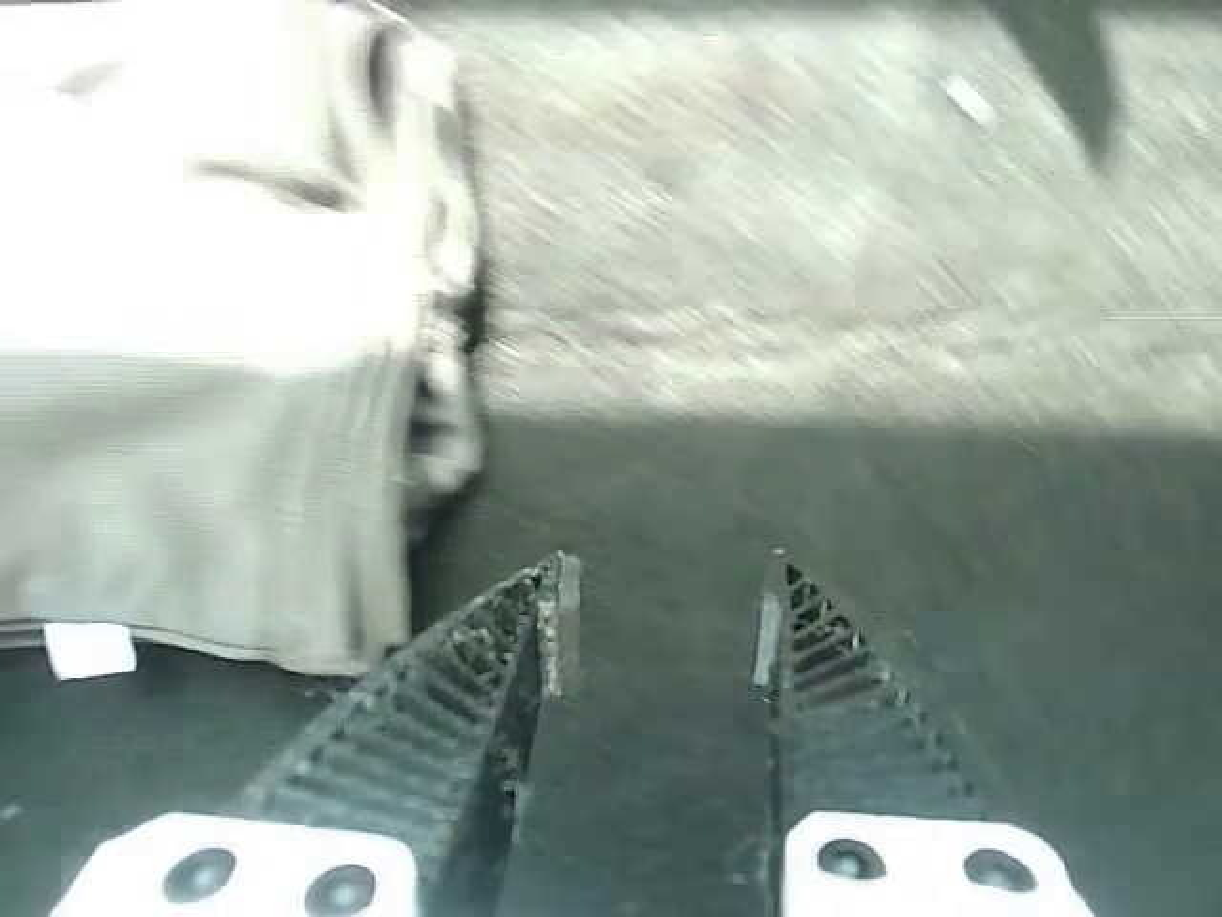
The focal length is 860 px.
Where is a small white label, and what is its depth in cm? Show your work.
Position in the image: (83, 650)
Endpoints: (46, 651), (134, 651)
Size in the image = 134 - 46 = 88 px
Physical size ≈ 2.2 cm
Depth = focal length · physical size / size in the image = 860 · 2.2 / 88 = 21.5 cm
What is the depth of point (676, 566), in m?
0.22
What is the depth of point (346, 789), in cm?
8.6
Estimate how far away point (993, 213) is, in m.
0.21
